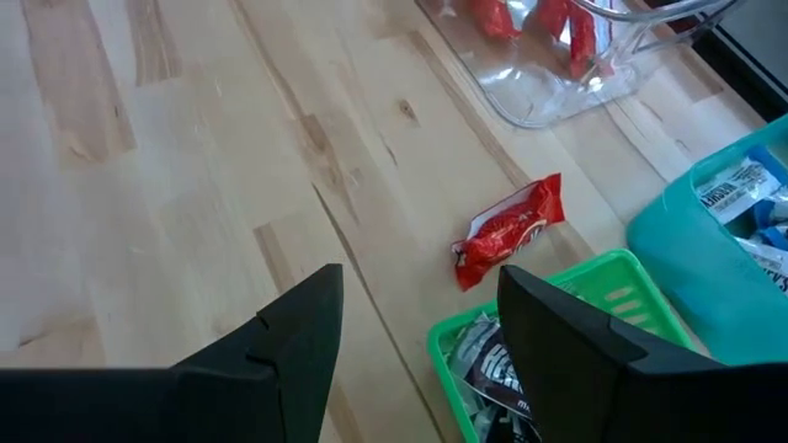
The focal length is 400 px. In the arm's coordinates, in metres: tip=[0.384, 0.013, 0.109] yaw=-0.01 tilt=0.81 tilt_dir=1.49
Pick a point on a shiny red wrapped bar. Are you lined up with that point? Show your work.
Shiny red wrapped bar: at (511, 230)
Going straight down, the gripper lands at: (396, 349)
Error right in the picture ≈ 0.065 m
Error up in the picture ≈ 0.065 m
Picture right, in the arm's axes = (cos(yaw), sin(yaw)) = (cos(-0.01), sin(-0.01)) = (1.000, -0.010)
Picture up, in the arm's axes = (-sin(yaw), cos(yaw)) = (0.010, 1.000)
Move = error right × picture right + error up × picture up = 0.065 × (1.000, -0.010) + 0.065 × (0.010, 1.000) = (0.066, 0.064) m
Target = tip + move = (0.384, 0.013) + (0.066, 0.064) = (0.450, 0.077) m
Length of the move = √(0.066² + 0.064²) = 0.092 m
Lined up (within 0.02 m)? 0.092 ≥ 0.02, so no
